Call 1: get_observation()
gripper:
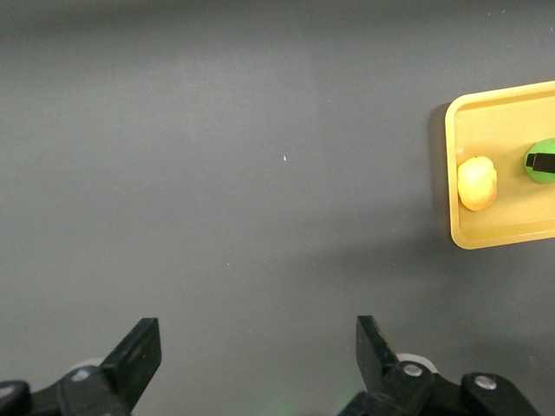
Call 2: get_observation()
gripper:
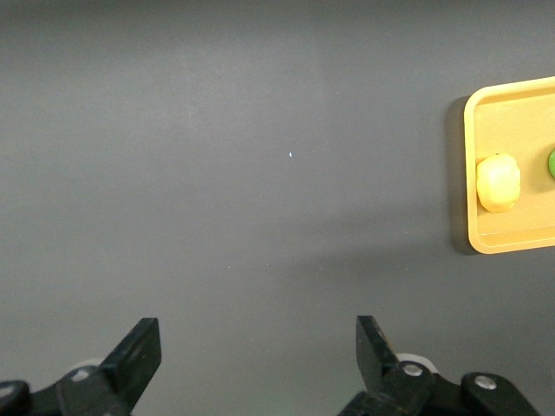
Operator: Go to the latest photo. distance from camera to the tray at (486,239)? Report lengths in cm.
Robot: 55.3
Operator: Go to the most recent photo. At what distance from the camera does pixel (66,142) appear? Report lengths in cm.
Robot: 54.9
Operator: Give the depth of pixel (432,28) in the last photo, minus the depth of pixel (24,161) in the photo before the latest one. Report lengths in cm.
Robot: -8.0
